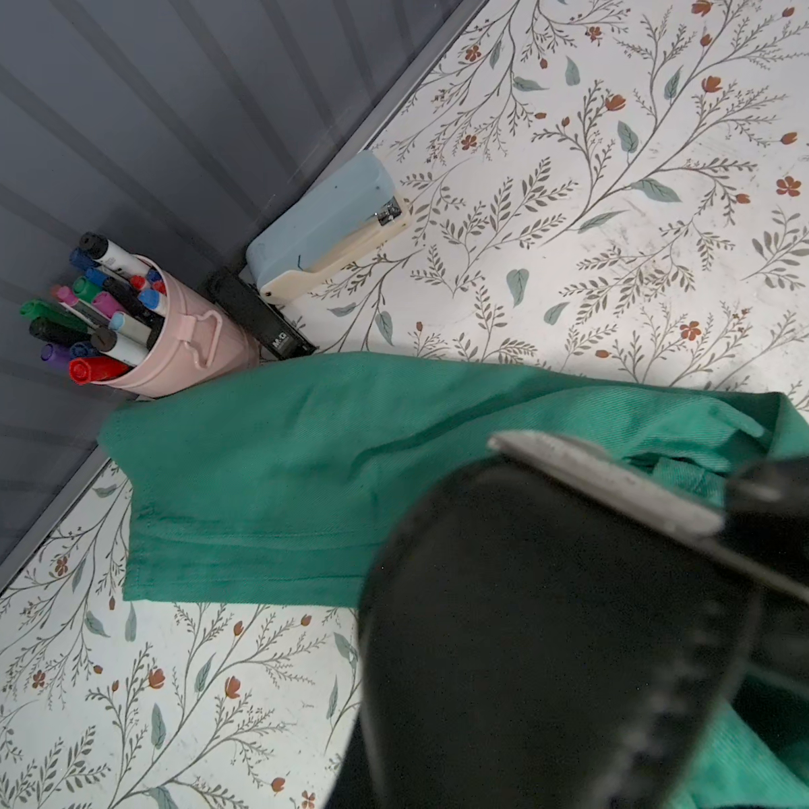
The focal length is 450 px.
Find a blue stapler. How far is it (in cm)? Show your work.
Position in the image: (349, 214)
Edge pixels: (252, 276), (393, 183)
Size in the image = sqrt((393 - 252)**2 + (276 - 183)**2) = 169 px
True size ~ 14.1 cm
Depth = focal length * true size / size in the image = 450 * 14.1 / 169 = 37.5 cm
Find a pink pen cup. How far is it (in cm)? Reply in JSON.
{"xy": [205, 346], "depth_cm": 35.5}
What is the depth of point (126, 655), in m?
0.396
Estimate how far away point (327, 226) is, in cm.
37.8
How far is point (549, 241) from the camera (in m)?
0.382
